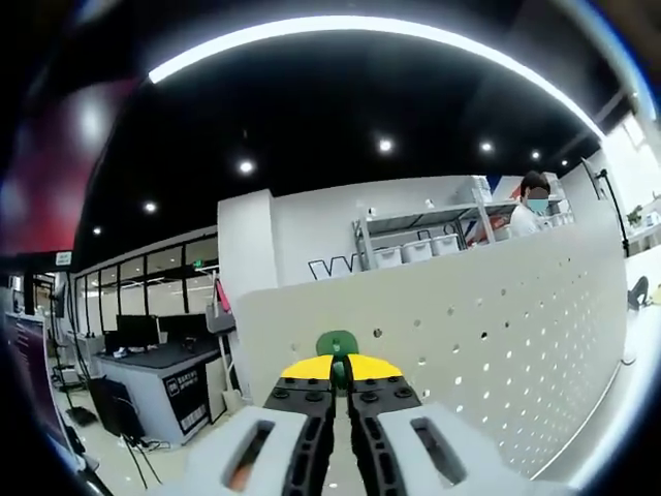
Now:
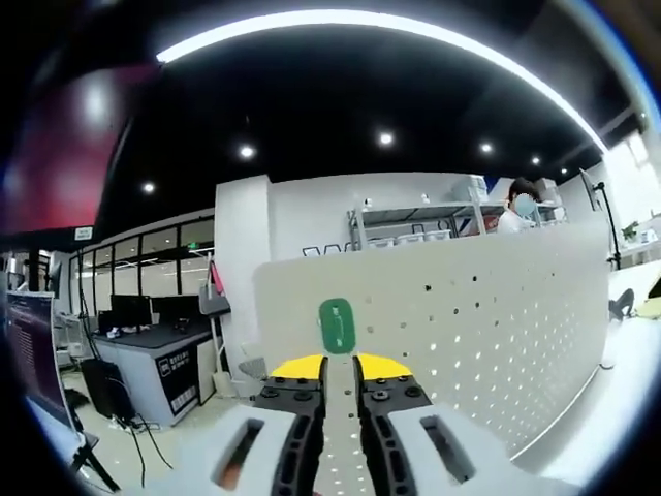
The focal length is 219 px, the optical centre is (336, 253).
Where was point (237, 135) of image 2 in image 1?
[235, 150]
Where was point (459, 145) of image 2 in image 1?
[459, 145]
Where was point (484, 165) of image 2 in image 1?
[486, 165]
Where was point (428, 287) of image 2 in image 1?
[454, 311]
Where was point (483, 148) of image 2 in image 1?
[484, 147]
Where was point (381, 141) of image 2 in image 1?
[381, 148]
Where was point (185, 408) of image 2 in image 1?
[195, 427]
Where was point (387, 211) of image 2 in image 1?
[392, 219]
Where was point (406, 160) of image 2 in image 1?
[407, 166]
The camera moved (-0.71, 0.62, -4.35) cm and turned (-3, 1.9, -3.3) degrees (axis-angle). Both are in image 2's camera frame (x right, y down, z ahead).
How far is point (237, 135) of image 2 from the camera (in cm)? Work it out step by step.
Match in image 1: (235, 150)
Lens distortion: too large to triangulate
Depth ≈ 224.2 cm
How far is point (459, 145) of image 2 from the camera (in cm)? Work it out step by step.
Match in image 1: (459, 145)
Lens distortion: too large to triangulate
Depth ≈ 269.5 cm
